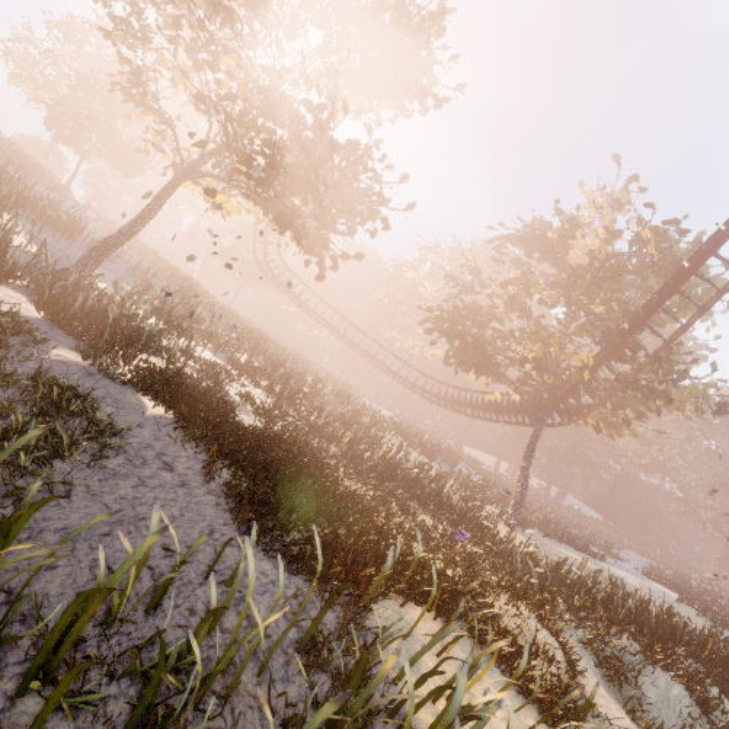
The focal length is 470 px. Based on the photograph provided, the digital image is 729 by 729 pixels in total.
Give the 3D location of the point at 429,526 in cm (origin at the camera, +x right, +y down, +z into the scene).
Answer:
(232, 577, 1701)

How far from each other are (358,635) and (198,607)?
2326mm

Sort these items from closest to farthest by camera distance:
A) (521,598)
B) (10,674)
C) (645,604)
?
(10,674) < (521,598) < (645,604)

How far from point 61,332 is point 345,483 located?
8.24 meters

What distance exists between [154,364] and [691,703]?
16.3m

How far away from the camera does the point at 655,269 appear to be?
26.7 metres

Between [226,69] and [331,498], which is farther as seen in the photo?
[226,69]

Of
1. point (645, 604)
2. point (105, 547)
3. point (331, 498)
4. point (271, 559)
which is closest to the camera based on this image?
point (105, 547)

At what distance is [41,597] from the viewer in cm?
356

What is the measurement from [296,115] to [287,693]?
13.1m

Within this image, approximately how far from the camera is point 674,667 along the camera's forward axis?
13586 millimetres

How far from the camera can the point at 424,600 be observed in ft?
27.9

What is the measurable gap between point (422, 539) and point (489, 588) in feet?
9.39

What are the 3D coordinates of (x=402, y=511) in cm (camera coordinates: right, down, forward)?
(123, 484, 1563)

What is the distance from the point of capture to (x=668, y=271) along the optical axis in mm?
25932

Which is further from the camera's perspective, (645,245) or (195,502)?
(645,245)

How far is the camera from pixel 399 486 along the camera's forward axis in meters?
17.7

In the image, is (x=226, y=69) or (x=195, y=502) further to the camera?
(x=226, y=69)

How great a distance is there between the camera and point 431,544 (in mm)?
13402

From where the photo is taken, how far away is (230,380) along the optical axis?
17.9 metres

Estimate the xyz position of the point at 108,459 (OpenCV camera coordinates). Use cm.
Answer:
(-355, 130, 637)

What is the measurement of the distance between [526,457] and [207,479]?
2350 centimetres

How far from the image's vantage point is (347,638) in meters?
5.34
